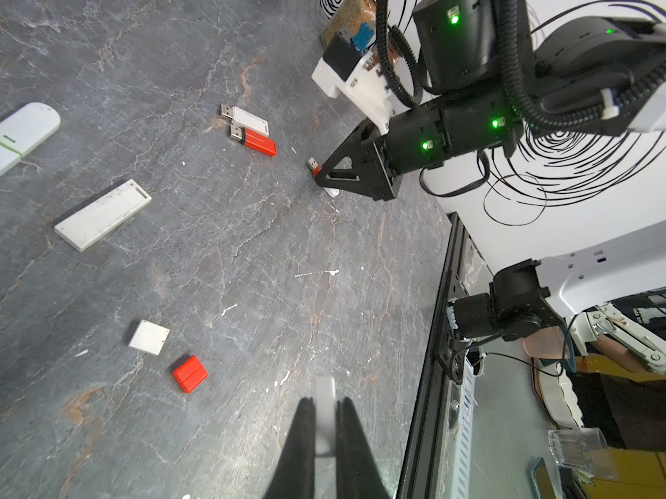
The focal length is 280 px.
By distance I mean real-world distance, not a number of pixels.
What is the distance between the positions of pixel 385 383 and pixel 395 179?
21.7 centimetres

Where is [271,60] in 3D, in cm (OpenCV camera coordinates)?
(-8.4, -23.8, 37.5)

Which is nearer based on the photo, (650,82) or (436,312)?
(650,82)

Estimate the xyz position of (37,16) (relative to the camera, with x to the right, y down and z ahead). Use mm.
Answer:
(-211, -156, 194)

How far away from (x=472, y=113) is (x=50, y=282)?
0.321 meters

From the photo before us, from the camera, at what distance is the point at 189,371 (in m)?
0.183

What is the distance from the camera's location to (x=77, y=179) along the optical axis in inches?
7.07

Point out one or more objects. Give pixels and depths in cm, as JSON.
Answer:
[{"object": "white cap", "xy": [149, 337], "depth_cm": 17.4}, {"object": "red cap", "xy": [190, 373], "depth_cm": 18.2}, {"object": "small white usb cover", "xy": [324, 395], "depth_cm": 9.8}]

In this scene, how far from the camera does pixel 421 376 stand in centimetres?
38.3

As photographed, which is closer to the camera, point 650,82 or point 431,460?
point 650,82

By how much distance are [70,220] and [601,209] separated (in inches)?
32.83

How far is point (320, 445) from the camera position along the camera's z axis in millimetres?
81

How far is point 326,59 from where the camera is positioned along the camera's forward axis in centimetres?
26.0

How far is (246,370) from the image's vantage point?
21.7 cm

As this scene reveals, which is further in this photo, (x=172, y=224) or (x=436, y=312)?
(x=436, y=312)

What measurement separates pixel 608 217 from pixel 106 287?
0.835 m

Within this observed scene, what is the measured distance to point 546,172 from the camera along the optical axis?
1.958 feet

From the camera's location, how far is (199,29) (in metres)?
0.301
